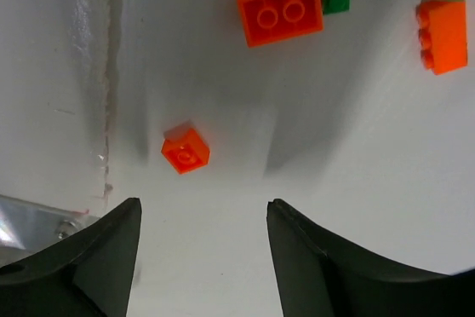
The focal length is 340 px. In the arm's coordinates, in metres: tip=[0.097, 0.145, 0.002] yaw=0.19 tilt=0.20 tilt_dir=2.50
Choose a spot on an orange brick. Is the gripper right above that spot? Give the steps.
Orange brick: pixel (442, 19)
Spot straight below the gripper: (208, 172)
Gap right in the image ≈ 0.072 m
Gap up in the image ≈ 0.080 m
Image right, in the arm's axes = (cos(yaw), sin(yaw)) = (cos(0.19), sin(0.19)) = (0.982, 0.189)
Image up, in the arm's axes = (-sin(yaw), cos(yaw)) = (-0.189, 0.982)
Move = gap right * image right + gap up * image up = 0.072 * (0.982, 0.189) + 0.080 * (-0.189, 0.982) = (0.056, 0.092) m
New position = tip + move = (0.097, 0.145) + (0.056, 0.092) = (0.153, 0.237) m
Distance to move = sqrt(0.056^2 + 0.092^2) = 0.108 m
Lined up (within 0.02 m)? 0.108 >= 0.02, so no
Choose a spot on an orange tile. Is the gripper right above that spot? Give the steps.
Orange tile: pixel (281, 8)
Spot straight below the gripper: (208, 172)
Gap right in the image ≈ 0.023 m
Gap up in the image ≈ 0.082 m
Image right, in the arm's axes = (cos(yaw), sin(yaw)) = (cos(0.19), sin(0.19)) = (0.982, 0.189)
Image up, in the arm's axes = (-sin(yaw), cos(yaw)) = (-0.189, 0.982)
Move = gap right * image right + gap up * image up = 0.023 * (0.982, 0.189) + 0.082 * (-0.189, 0.982) = (0.007, 0.085) m
New position = tip + move = (0.097, 0.145) + (0.007, 0.085) = (0.104, 0.230) m
Distance to move = sqrt(0.007^2 + 0.085^2) = 0.085 m
Lined up (within 0.02 m)? 0.085 >= 0.02, so no
